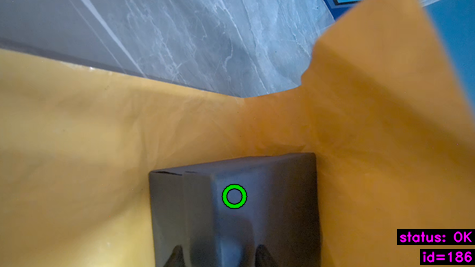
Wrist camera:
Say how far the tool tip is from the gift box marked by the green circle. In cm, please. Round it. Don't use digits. Three centimetres
